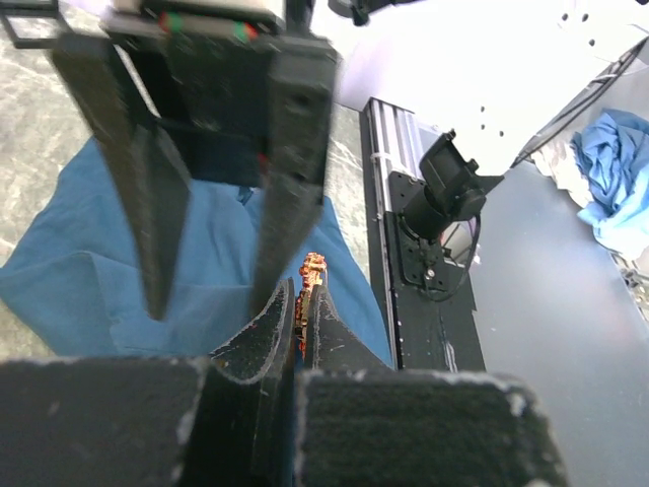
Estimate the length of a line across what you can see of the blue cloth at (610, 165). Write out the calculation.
Real size ≈ 27.5 cm
Opposite edges: (610, 110), (610, 249)
Apparent size = 249 − 110 = 139 px
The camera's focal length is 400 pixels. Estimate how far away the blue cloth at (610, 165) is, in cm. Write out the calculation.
Distance from the camera = focal length × real size ÷ apparent size = 400 × 27.5 ÷ 139 = 79.1 cm
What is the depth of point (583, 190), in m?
0.79
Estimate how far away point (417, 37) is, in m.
0.63
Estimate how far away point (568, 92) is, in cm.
35.8
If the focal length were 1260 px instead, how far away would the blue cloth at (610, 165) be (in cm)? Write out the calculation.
Distance from the camera = focal length × real size ÷ apparent size = 1260 × 27.5 ÷ 139 = 249.3 cm
